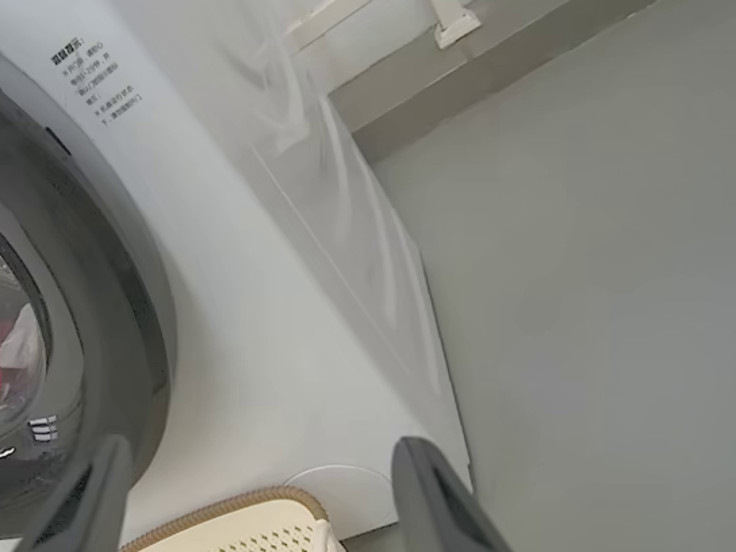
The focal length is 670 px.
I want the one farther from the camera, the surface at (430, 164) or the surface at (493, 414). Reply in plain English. Between the surface at (430, 164) and the surface at (493, 414), the object deeper in the scene is the surface at (430, 164).
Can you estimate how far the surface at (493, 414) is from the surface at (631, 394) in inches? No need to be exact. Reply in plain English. As the crow flies, the surface at (631, 394) to the surface at (493, 414) is 5 inches.
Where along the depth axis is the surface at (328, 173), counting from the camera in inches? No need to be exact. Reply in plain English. The distance between the camera and the surface at (328, 173) comes out to 24 inches.
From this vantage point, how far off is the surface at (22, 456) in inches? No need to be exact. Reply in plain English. The surface at (22, 456) is at a depth of 19 inches.
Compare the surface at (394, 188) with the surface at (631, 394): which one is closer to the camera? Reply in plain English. The nearer to the camera, of the surface at (394, 188) and the surface at (631, 394), is the surface at (631, 394).
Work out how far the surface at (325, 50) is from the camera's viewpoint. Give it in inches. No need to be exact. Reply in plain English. The surface at (325, 50) has a depth from the camera of 51 inches.
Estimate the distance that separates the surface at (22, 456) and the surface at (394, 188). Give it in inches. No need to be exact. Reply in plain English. A straight line from the surface at (22, 456) to the surface at (394, 188) would be 30 inches long.
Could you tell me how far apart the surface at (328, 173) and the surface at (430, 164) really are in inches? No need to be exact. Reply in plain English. The Euclidean distance from the surface at (328, 173) to the surface at (430, 164) measures 20 inches.
